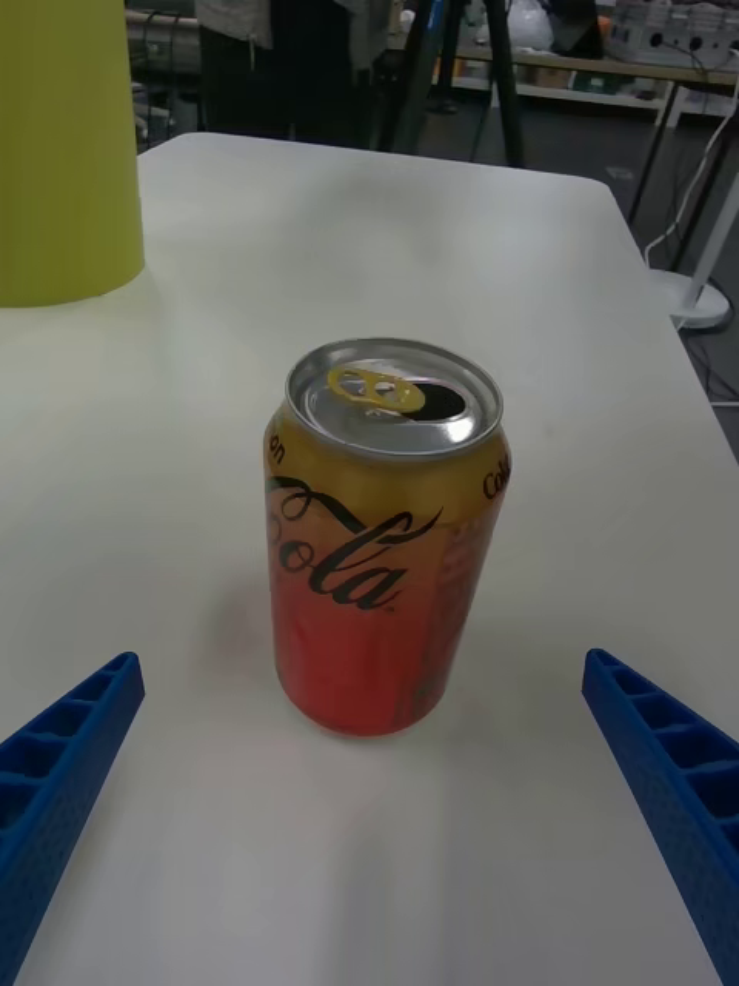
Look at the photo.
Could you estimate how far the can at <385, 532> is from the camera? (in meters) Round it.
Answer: 0.14 m
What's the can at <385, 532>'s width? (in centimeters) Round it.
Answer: 6 cm
